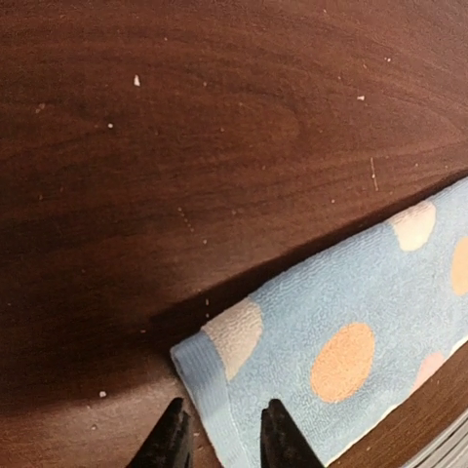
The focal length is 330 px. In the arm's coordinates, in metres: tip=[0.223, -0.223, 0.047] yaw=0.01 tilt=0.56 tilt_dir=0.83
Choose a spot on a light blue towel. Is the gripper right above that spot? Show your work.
Light blue towel: at (341, 335)
Where the gripper would land: (201, 383)
Offset right in the picture ≈ 0.079 m
Offset up in the picture ≈ 0.005 m
Picture right, in the arm's axes = (cos(yaw), sin(yaw)) = (cos(0.01), sin(0.01)) = (1.000, 0.010)
Picture up, in the arm's axes = (-sin(yaw), cos(yaw)) = (-0.010, 1.000)
Move = offset right × picture right + offset up × picture up = 0.079 × (1.000, 0.010) + 0.005 × (-0.010, 1.000) = (0.079, 0.006) m
New position = tip + move = (0.223, -0.223) + (0.079, 0.006) = (0.302, -0.217) m
Distance to move = √(0.079² + 0.006²) = 0.079 m
Lined up (within 0.02 m)? 0.079 ≥ 0.02, so no
